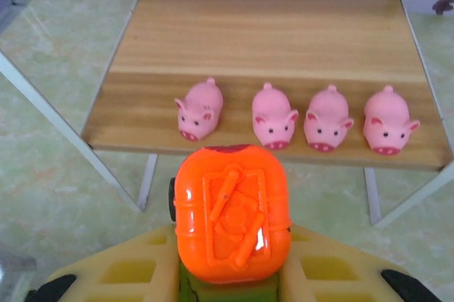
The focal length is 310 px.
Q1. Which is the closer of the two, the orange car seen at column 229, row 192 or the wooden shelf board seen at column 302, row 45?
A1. the orange car

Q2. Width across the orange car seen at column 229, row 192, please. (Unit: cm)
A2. 2.5 centimeters

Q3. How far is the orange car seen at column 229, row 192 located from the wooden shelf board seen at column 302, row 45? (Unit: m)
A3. 0.262 meters

